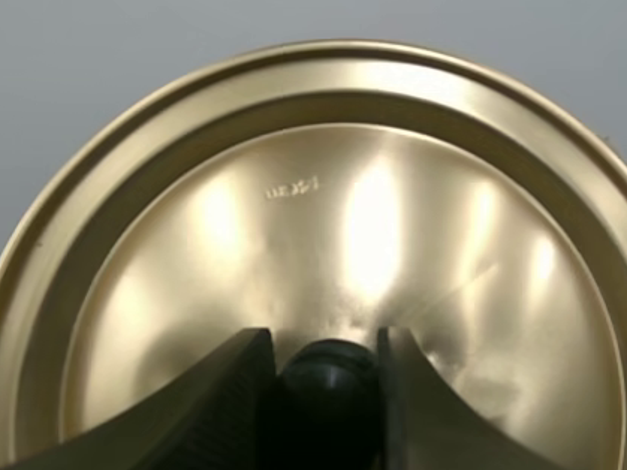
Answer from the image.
Please verify whether the lens is less than 0.7 meters from pixel (159, 47). Answer yes or no.
yes

Depth reading at pixel (464, 313)?
roughly 0.141 meters

Could you figure out which of pixel (3, 133) and pixel (295, 406) is farther away?
pixel (3, 133)

Need depth of pixel (33, 6) from the camera.
roughly 0.448 meters

dist pixel (464, 313) to pixel (3, 133)?
roughly 0.438 meters

